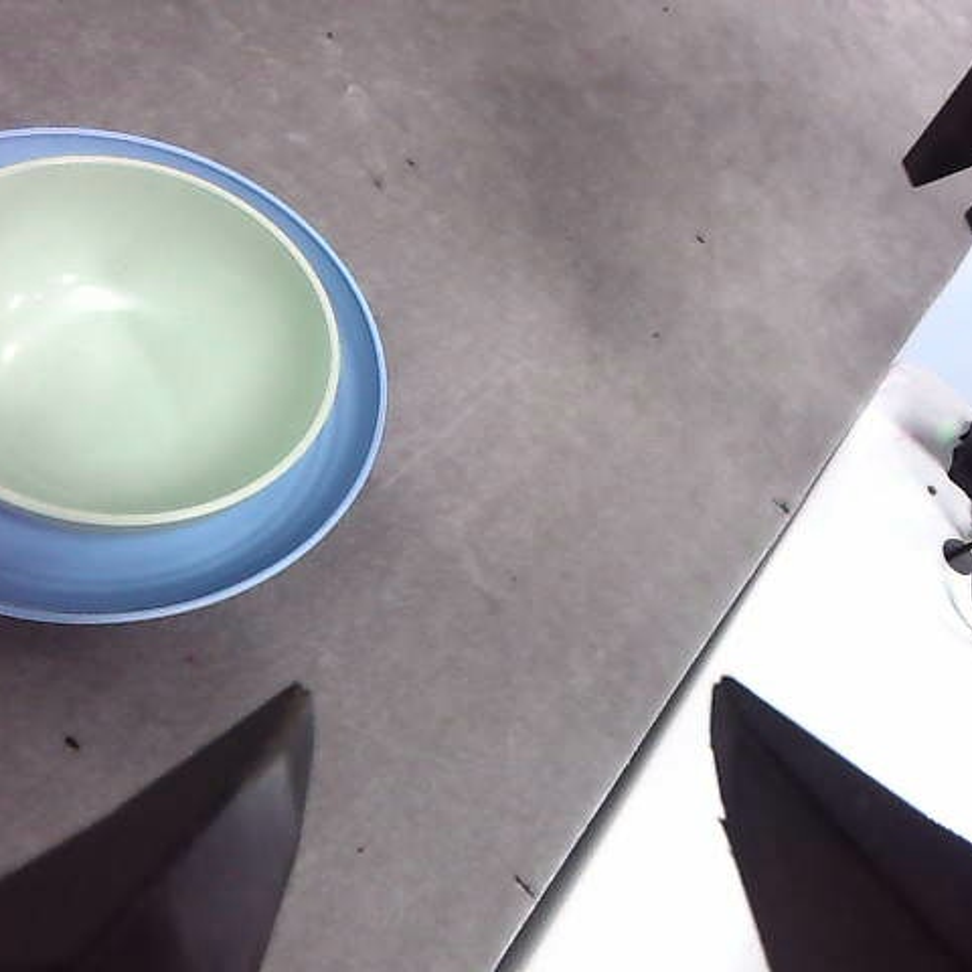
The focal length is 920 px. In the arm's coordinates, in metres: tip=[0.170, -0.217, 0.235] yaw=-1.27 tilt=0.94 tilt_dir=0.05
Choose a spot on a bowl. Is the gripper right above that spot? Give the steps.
Bowl: pixel (106, 343)
Going straight down, the gripper lands at: (306, 906)
Error right in the picture ≈ -0.096 m
Error up in the picture ≈ 0.182 m
Picture right, in the arm's axes = (cos(yaw), sin(yaw)) = (cos(-1.27), sin(-1.27)) = (0.296, -0.955)
Picture up, in the arm's axes = (-sin(yaw), cos(yaw)) = (0.955, 0.296)
Move = error right × picture right + error up × picture up = -0.096 × (0.296, -0.955) + 0.182 × (0.955, 0.296) = (0.145, 0.146) m
New position = tip + move = (0.170, -0.217) + (0.145, 0.146) = (0.315, -0.071) m
Length of the move = √(0.145² + 0.146²) = 0.206 m
Lined up (within 0.02 m)? 0.206 ≥ 0.02, so no
